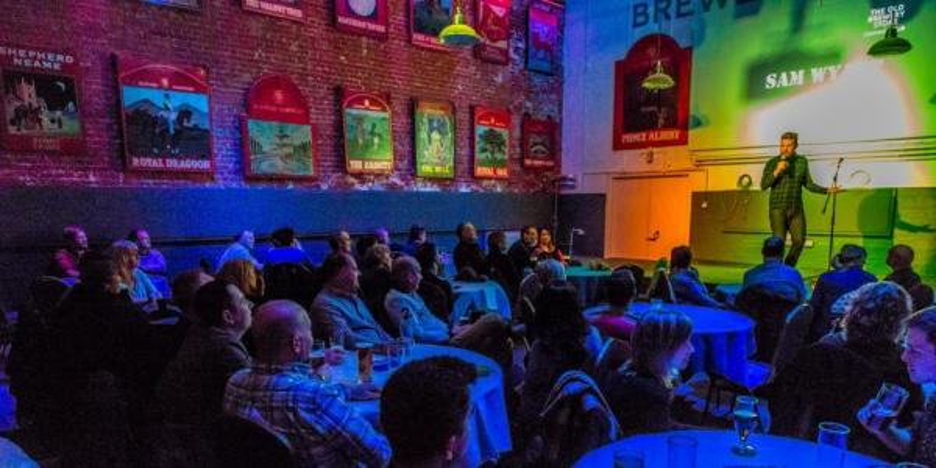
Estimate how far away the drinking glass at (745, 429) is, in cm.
179.7
